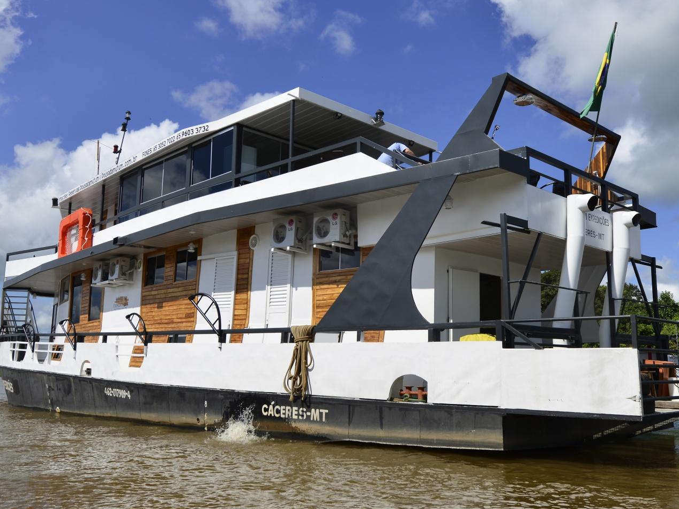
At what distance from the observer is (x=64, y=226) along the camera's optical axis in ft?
51.2

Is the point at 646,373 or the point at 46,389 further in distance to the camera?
the point at 46,389

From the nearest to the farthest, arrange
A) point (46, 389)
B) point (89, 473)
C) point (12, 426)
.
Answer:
point (89, 473) < point (12, 426) < point (46, 389)

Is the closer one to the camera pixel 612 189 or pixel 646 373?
pixel 646 373

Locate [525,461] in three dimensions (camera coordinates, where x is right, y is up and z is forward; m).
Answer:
(1.93, -2.14, 6.49)

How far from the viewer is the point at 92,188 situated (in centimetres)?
1581

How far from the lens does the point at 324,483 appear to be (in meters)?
5.57

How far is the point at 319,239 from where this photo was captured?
9.33 meters

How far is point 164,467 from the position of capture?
6.52 meters

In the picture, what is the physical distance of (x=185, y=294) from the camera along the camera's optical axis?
1166cm

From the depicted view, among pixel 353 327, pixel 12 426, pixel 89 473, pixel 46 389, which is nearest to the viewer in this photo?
pixel 89 473

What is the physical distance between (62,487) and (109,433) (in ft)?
12.6

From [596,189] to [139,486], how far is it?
7135 mm

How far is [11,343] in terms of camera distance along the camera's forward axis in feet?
49.1

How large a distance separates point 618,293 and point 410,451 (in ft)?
12.4

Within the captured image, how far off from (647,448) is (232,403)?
535 centimetres

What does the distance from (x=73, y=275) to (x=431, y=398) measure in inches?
469

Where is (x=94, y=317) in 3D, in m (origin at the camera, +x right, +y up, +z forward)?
(-5.47, -1.41, 14.67)

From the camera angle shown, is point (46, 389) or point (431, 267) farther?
point (46, 389)

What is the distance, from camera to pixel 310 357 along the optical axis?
7.74m

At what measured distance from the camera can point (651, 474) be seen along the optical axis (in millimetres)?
5924

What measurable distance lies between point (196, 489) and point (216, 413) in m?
3.50

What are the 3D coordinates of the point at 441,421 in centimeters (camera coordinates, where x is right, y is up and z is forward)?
(108, -176, 665)
